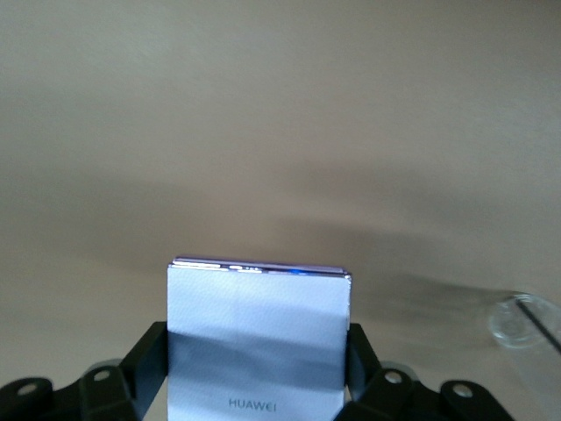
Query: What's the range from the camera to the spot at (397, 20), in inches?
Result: 10.9 in
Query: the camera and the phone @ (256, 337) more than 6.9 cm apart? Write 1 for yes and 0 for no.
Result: 1
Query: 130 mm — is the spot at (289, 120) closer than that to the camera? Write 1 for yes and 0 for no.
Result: 0
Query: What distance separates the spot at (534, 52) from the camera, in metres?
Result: 0.279 m
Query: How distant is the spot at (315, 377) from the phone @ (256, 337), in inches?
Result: 1.1 in
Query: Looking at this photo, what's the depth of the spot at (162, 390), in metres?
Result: 0.391 m
